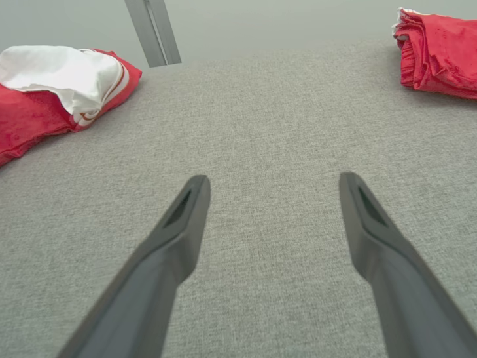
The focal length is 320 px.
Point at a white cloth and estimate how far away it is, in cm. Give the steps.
Position in the image: (80, 75)
Endpoints: (9, 47), (111, 97)
Apparent size = sqrt((111 - 9)^2 + (97 - 47)^2) = 114 px
Physical size ≈ 10.0 cm
Distance = focal length * physical size / apparent size = 320 * 10.0 / 114 = 28.1 cm
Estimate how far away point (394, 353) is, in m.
0.07
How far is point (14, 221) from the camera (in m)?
0.23
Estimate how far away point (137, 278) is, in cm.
7.0
